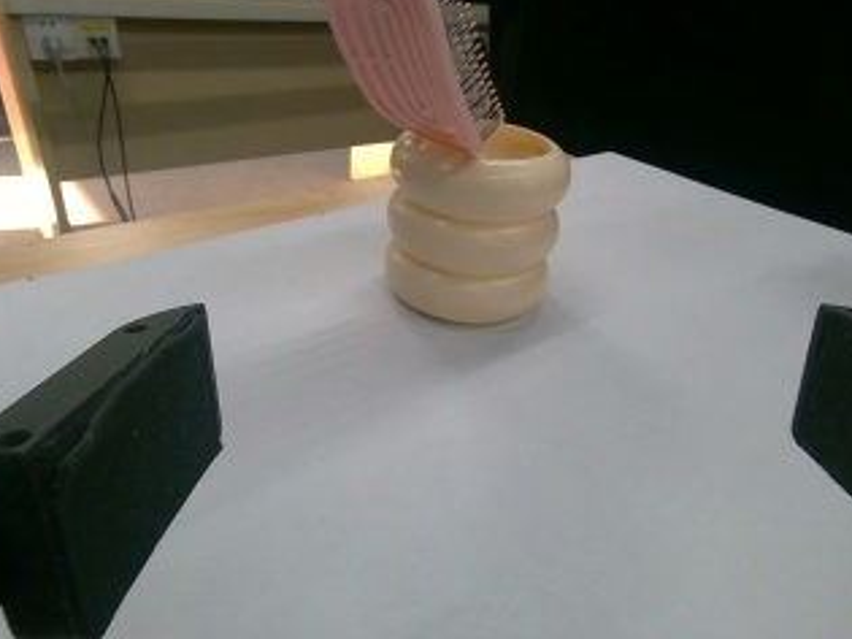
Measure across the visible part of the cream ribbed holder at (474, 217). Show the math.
True span ≈ 10.0 cm
Opposite edges: (387, 215), (559, 231)
Span in pixels = √((559 - 387)² + (231 - 215)²) = 173 px
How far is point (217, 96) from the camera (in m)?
1.495
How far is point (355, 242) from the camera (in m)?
0.434
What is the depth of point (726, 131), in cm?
106.5
